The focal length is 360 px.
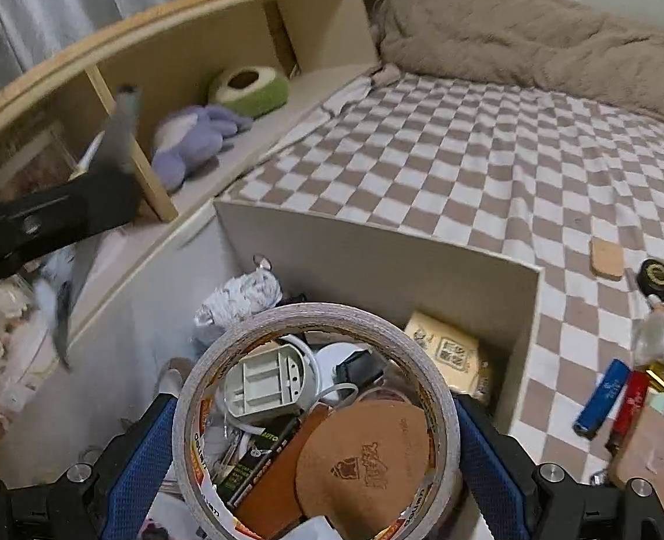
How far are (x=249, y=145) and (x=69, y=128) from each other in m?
0.30

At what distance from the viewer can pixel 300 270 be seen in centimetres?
30.0

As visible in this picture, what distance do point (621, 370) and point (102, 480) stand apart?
34.9cm

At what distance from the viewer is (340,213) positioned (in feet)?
1.45

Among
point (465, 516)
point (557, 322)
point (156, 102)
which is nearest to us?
point (465, 516)

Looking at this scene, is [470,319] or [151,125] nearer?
[470,319]

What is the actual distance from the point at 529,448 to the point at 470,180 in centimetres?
34.6

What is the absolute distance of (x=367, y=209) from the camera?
439 millimetres

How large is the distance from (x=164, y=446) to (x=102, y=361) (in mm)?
182

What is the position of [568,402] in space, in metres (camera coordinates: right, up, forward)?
(0.191, -0.100, 0.228)

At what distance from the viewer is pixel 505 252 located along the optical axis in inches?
13.95

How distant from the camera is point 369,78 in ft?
2.33

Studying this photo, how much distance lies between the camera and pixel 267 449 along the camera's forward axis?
0.679ft

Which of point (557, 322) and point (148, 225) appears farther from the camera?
point (148, 225)

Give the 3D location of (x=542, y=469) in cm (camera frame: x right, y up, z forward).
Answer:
(5.2, -4.7, 6.7)

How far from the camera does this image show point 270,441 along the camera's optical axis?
211 mm

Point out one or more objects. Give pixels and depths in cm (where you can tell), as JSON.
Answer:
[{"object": "tape roll", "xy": [315, 442], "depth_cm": 19.9}, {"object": "half-filled box", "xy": [522, 320]}]

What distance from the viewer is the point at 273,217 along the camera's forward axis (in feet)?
0.90
